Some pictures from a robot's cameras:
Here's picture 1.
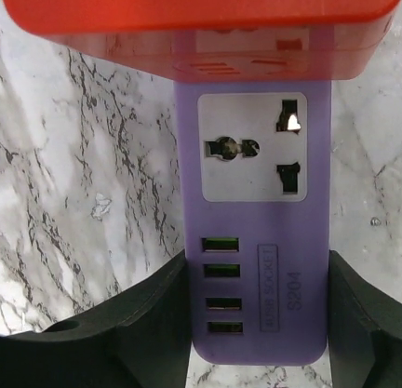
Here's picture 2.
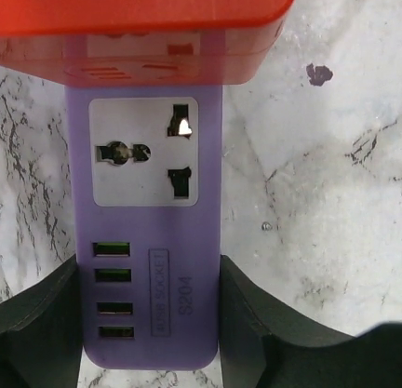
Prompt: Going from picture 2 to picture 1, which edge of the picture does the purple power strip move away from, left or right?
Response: left

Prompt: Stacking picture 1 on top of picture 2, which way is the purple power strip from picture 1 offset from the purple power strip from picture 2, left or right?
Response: right

